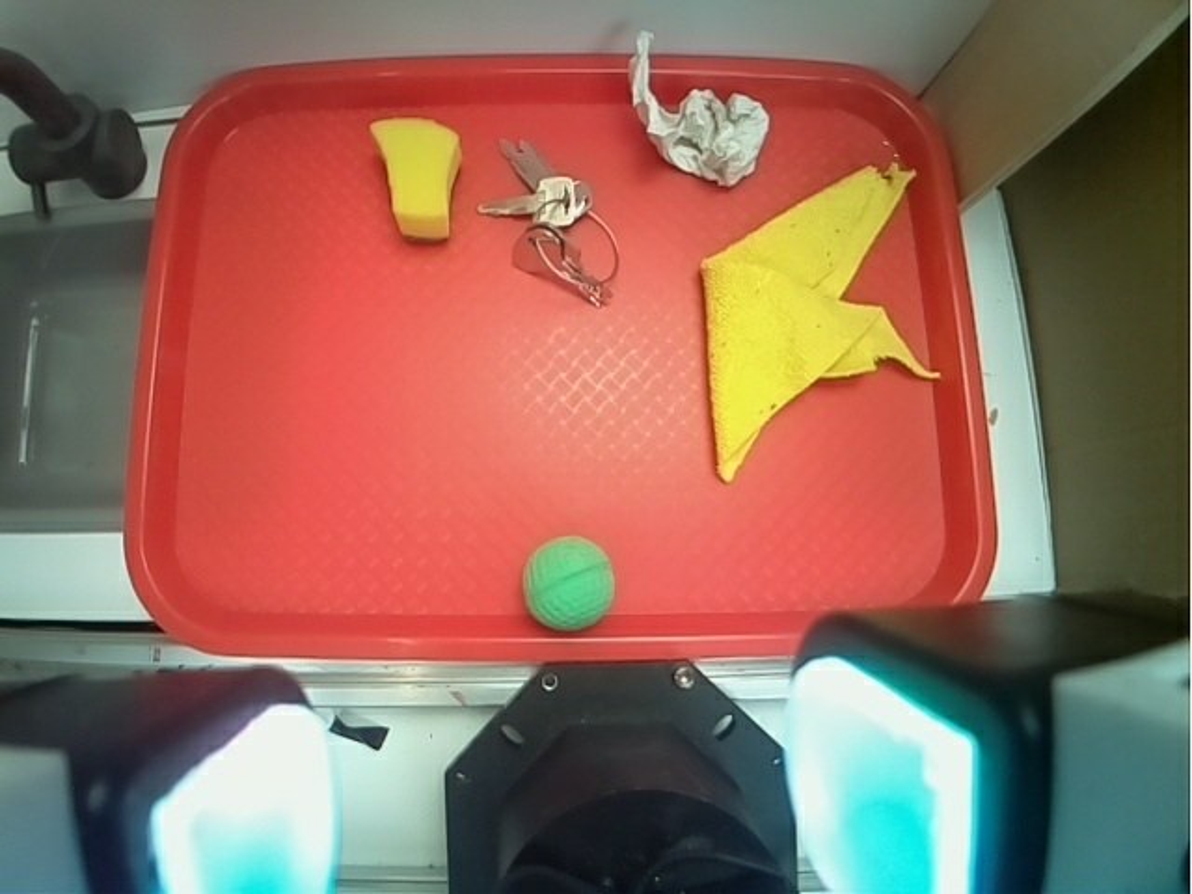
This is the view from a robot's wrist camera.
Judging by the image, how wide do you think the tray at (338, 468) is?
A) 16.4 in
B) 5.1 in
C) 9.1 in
A
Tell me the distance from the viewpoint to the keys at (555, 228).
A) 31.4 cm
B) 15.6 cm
A
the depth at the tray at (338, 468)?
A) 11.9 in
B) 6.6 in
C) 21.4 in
A
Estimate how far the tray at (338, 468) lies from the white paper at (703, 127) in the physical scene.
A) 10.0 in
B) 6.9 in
A
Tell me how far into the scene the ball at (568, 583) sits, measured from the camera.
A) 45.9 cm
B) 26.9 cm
B
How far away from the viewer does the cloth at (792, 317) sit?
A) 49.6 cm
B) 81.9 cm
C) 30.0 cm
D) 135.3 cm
C
